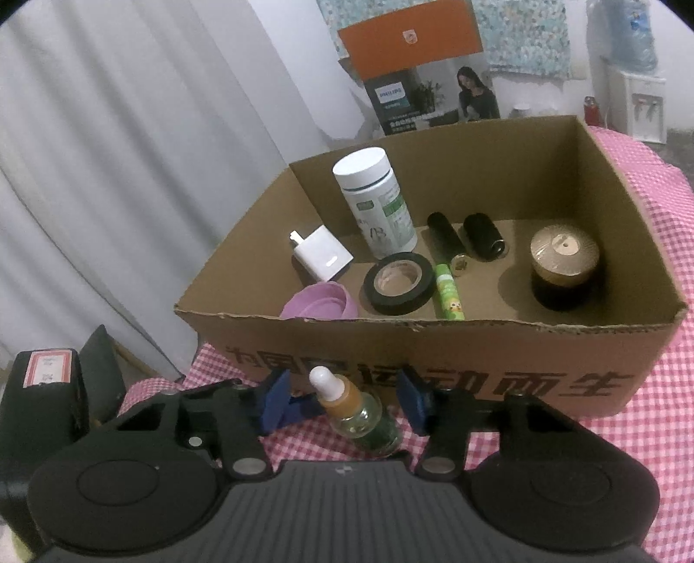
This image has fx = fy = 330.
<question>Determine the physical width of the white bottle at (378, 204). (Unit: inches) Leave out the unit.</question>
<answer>1.9</answer>
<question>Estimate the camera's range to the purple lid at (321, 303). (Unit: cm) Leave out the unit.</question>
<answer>30.7</answer>
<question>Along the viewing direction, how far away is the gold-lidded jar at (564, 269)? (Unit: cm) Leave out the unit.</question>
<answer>18.5</answer>
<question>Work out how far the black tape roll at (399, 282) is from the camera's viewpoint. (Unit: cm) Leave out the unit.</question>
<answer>29.0</answer>
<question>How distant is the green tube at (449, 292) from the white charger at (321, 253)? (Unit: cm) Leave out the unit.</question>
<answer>13.0</answer>
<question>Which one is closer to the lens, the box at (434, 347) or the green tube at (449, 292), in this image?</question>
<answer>box</answer>
